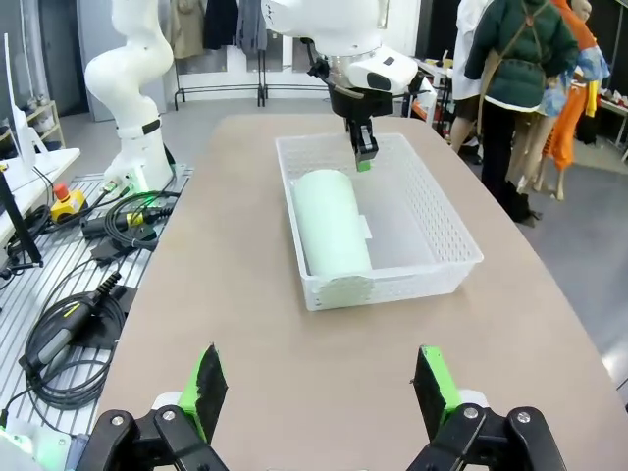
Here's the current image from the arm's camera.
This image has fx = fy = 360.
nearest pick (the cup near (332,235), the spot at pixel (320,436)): The spot at pixel (320,436).
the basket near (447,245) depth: 44 centimetres.
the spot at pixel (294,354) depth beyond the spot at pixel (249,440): 8 centimetres.
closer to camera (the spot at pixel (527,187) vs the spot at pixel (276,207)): The spot at pixel (276,207).
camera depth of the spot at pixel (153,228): 76 centimetres.
